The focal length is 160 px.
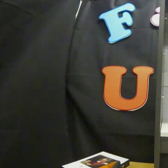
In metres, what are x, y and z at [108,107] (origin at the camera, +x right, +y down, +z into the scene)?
(0.135, 0.152, 0.875)

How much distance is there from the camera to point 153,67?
0.801m

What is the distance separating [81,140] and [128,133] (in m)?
0.316

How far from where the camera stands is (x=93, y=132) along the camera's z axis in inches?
35.86

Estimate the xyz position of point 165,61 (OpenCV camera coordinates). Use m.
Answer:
(0.345, -0.116, 0.601)

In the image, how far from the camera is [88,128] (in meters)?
0.930

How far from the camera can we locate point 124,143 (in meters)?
0.803

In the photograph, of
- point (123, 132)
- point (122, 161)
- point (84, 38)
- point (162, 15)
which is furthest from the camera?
point (84, 38)

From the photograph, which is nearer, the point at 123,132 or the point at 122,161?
the point at 122,161

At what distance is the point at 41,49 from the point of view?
896 millimetres

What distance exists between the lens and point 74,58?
3.311ft

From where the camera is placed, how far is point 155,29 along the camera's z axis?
33.44 inches

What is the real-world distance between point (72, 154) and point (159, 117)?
79.4cm

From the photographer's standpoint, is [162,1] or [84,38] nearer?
[162,1]

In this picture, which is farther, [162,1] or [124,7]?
[124,7]

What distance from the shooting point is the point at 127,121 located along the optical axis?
0.808 meters

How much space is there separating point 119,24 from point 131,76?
428 mm

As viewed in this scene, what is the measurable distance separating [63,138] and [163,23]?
0.875 metres

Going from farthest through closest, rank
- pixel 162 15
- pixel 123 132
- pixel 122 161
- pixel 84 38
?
pixel 84 38 → pixel 123 132 → pixel 122 161 → pixel 162 15

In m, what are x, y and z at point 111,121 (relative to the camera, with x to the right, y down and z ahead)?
(0.146, 0.241, 0.856)

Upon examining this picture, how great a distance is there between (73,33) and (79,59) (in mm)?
243

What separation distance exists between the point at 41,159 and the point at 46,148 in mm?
87

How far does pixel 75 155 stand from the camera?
96.1 cm
